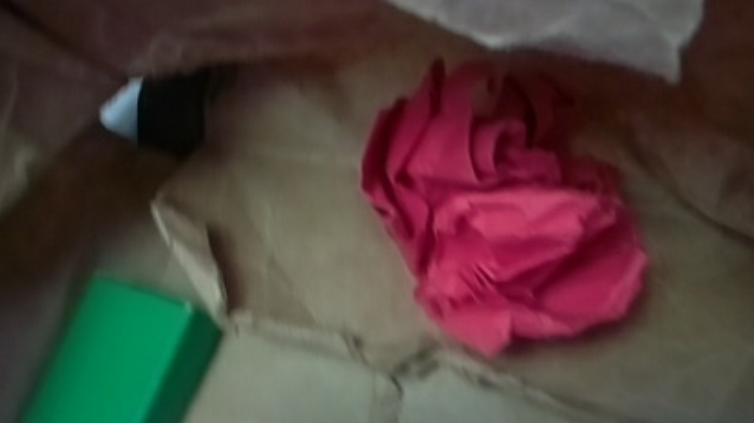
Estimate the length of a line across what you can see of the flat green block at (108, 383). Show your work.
True span ≈ 3.3 cm
Edges: (51, 357), (182, 418)
Span in the image = √((182 − 51)² + (418 − 357)²) = 145 px
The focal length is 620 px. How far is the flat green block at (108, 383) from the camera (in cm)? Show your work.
Distance from the camera = focal length × true span ÷ span in the image = 620 × 3.3 ÷ 145 = 14.1 cm
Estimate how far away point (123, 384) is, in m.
0.133
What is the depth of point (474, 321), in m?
0.115
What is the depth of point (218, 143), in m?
0.159
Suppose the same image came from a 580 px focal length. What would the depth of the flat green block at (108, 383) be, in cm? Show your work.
Distance from the camera = focal length × true span ÷ span in the image = 580 × 3.3 ÷ 145 = 13.2 cm
